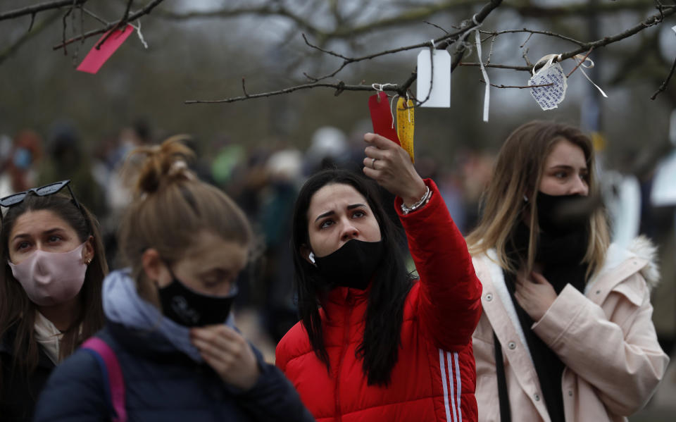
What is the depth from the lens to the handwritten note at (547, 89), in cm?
530.1
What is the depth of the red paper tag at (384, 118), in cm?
489.8
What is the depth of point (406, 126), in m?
4.97
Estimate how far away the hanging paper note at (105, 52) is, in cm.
582.0
